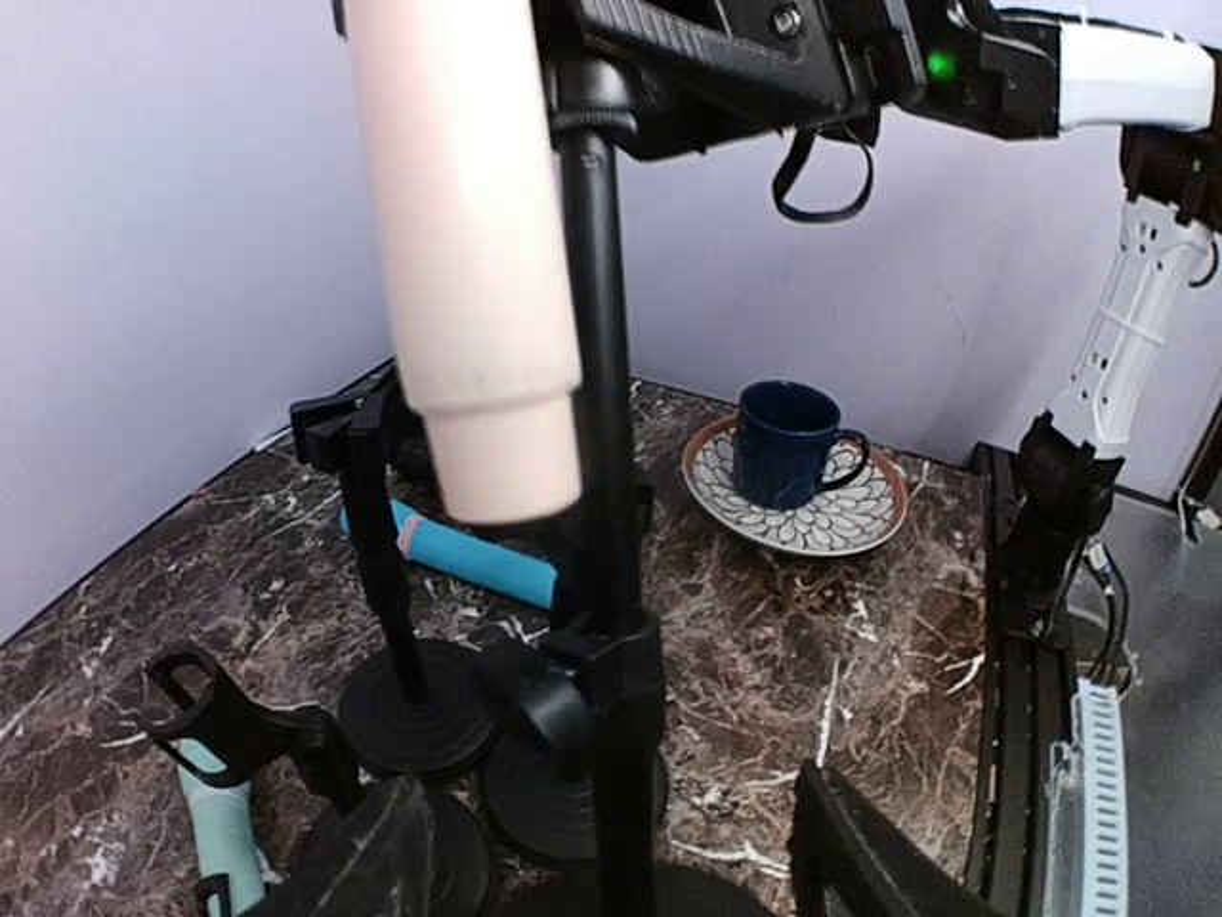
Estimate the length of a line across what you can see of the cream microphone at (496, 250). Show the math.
Real size: about 3.0 cm
Edges: (384, 268), (562, 241)
Apparent size = sqrt((562 - 384)^2 + (268 - 241)^2) = 180 px
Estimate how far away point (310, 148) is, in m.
0.608
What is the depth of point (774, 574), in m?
0.511
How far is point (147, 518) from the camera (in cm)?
54.7
